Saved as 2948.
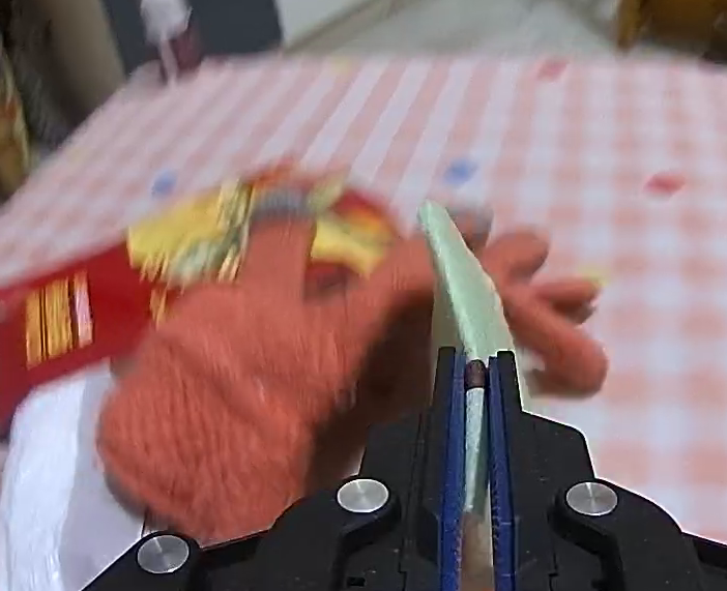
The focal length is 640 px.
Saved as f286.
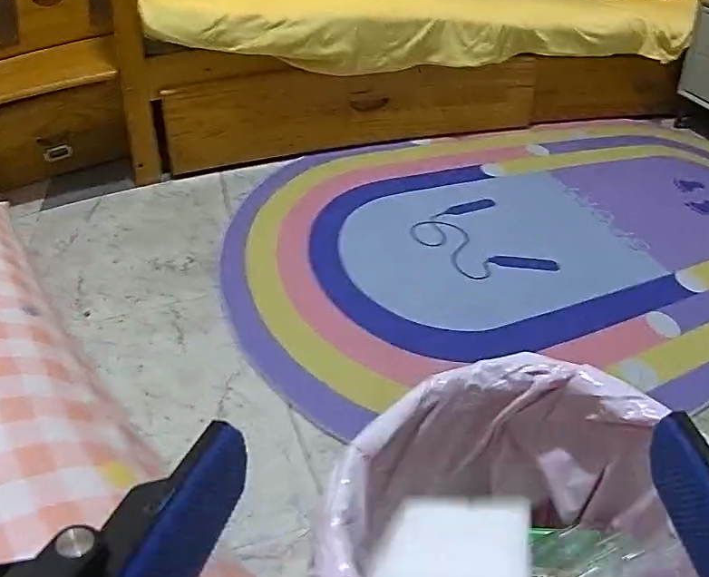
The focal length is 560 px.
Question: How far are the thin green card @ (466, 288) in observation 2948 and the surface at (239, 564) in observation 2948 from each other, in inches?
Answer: roughly 3.0 inches

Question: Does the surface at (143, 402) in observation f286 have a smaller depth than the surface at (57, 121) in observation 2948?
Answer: yes

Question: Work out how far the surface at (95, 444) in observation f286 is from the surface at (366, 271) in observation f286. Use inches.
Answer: roughly 30.0 inches

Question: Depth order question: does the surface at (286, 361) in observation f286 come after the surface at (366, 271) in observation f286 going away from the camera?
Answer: no

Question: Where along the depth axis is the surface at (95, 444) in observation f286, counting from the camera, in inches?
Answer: roughly 7.7 inches

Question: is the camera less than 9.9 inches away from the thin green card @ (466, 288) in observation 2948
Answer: yes

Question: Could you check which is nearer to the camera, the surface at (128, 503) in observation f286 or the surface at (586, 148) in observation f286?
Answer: the surface at (128, 503) in observation f286

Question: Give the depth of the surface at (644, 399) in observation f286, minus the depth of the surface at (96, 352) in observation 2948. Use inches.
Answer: 4.8 inches

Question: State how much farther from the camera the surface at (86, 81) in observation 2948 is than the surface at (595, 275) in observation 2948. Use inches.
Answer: roughly 37.7 inches

